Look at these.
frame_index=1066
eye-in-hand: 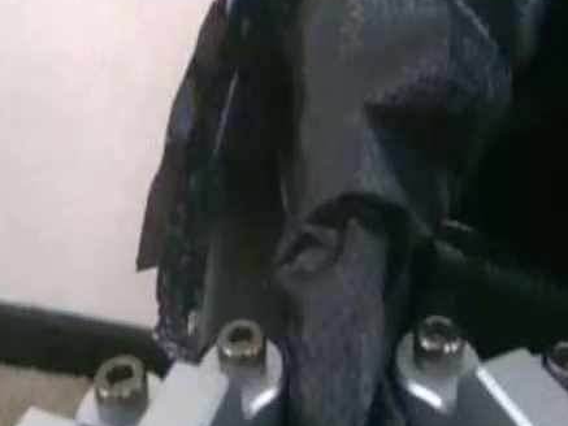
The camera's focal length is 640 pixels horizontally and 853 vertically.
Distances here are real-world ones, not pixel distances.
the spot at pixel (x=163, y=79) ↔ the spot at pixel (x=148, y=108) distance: 21 mm
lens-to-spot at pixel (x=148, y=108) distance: 458 mm
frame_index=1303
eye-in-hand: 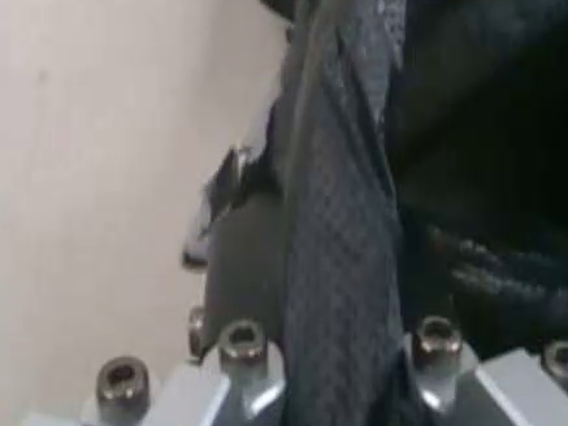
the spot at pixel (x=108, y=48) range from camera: 385 mm
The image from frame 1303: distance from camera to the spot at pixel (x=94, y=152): 411 mm
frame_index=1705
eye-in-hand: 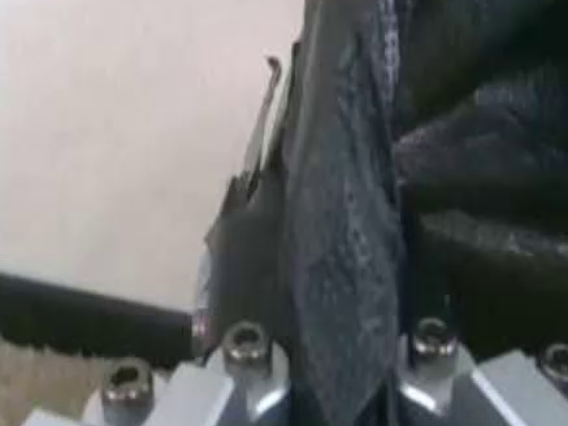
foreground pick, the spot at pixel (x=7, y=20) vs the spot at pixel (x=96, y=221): The spot at pixel (x=7, y=20)
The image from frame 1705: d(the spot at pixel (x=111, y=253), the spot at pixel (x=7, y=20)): 174 mm
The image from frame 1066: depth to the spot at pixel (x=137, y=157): 478 mm
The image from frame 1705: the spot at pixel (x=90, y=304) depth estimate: 547 mm
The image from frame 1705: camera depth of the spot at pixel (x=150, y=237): 528 mm
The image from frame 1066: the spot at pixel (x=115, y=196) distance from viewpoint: 490 mm
